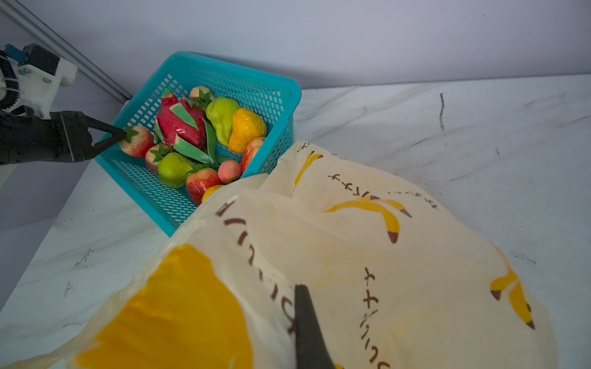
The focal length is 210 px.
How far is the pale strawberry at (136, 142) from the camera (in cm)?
39.4
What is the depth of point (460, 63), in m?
0.336
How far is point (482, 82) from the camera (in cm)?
32.9
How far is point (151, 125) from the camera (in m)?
0.453
